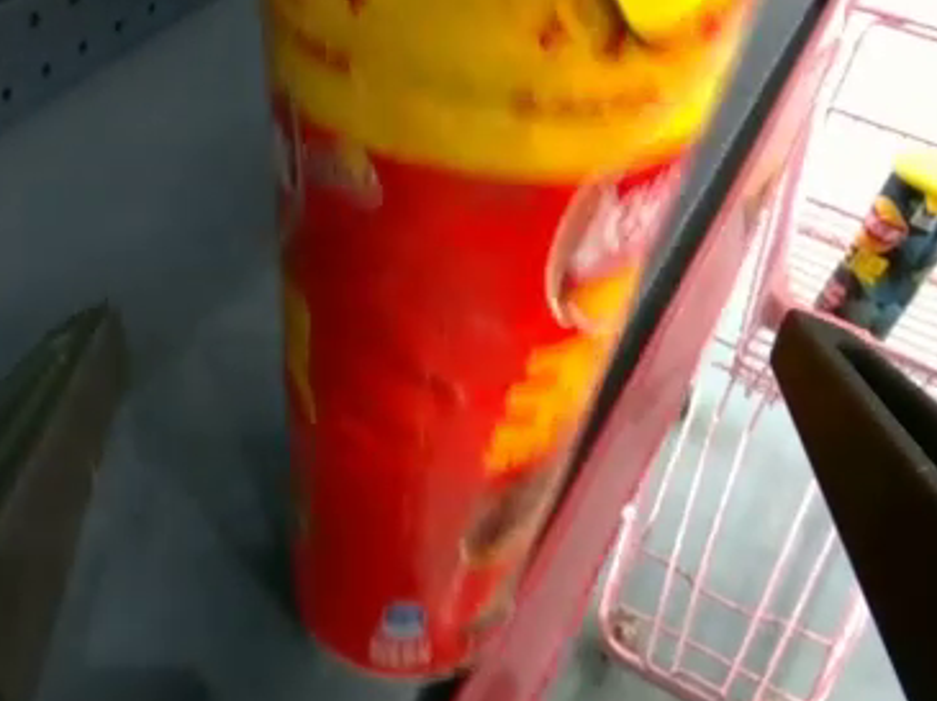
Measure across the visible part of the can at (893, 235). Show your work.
True size ≈ 5.6 cm
Opposite edges: (867, 221), (936, 260)
Apparent size = √((936 − 867)² + (260 − 221)²) = 79 px
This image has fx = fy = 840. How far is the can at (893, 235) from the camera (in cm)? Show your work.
Depth = focal length × true size / apparent size = 840 × 5.6 / 79 = 59.5 cm
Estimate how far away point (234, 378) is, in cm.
29.3
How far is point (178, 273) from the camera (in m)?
0.33
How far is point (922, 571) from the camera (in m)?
0.09
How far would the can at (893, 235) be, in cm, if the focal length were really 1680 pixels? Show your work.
Depth = focal length × true size / apparent size = 1680 × 5.6 / 79 = 119.1 cm
